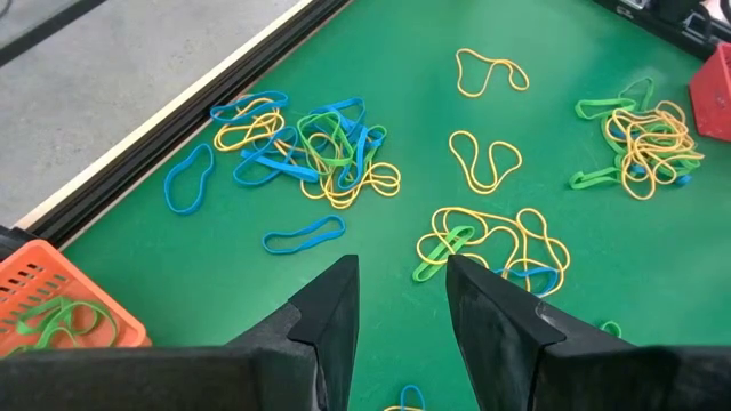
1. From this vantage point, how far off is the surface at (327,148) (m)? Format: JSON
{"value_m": 0.383}
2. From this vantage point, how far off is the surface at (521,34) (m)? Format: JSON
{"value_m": 0.499}
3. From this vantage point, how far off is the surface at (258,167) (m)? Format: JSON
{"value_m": 0.370}
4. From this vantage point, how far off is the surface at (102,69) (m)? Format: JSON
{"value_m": 1.372}
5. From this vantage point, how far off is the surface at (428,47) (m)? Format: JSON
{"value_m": 0.468}
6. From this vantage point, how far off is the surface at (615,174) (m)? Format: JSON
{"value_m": 0.421}
